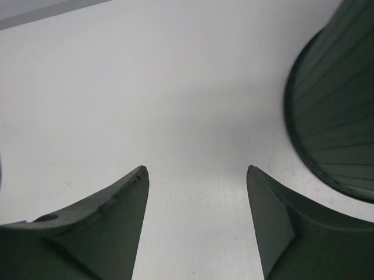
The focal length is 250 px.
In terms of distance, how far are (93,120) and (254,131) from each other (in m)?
0.26

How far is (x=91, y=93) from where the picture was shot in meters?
0.42

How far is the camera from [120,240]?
9.6cm

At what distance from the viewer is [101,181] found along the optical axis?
1.333 ft

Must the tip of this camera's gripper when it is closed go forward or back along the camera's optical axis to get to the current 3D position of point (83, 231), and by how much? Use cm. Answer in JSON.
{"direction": "back", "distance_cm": 8.3}

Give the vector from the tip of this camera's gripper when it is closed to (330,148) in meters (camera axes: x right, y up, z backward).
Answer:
(0.133, 0.010, -0.086)

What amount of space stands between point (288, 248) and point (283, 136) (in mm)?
277

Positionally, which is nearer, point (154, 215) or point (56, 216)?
point (56, 216)

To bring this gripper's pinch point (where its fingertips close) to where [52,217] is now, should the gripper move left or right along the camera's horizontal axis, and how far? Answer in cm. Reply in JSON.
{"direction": "left", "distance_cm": 4.6}

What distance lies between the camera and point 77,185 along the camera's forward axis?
0.42 metres

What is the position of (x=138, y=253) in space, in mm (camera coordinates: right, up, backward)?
(-74, -173, -381)

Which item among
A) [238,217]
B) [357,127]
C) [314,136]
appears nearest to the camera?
[357,127]

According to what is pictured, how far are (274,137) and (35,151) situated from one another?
0.40 meters

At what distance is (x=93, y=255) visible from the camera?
0.07 meters

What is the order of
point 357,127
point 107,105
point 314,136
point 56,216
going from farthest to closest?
point 107,105 > point 314,136 > point 357,127 > point 56,216

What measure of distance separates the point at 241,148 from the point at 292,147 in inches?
2.69

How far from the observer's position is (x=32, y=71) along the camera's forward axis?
0.46 meters

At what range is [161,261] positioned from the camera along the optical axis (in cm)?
37.1

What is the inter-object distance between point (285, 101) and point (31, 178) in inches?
17.23

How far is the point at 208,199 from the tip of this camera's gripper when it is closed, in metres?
0.22

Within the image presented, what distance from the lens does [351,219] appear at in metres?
0.07

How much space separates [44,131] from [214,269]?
0.36 meters

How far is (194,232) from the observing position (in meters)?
0.36

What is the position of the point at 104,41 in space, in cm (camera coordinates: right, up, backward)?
(-13.7, 16.4, -42.3)

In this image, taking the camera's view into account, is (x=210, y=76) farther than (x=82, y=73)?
No

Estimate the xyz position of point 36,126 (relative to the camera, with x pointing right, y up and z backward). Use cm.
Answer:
(-26.4, 2.3, -45.0)
